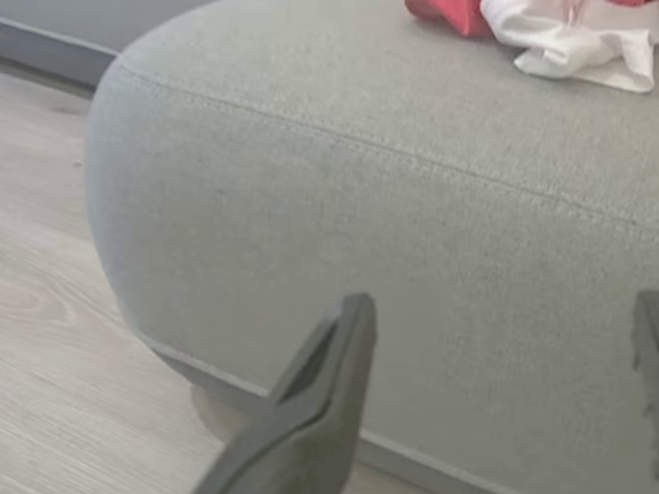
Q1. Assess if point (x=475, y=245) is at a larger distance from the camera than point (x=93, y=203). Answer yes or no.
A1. No

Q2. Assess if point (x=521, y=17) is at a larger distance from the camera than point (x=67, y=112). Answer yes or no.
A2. No

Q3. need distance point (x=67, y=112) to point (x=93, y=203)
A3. 735 mm

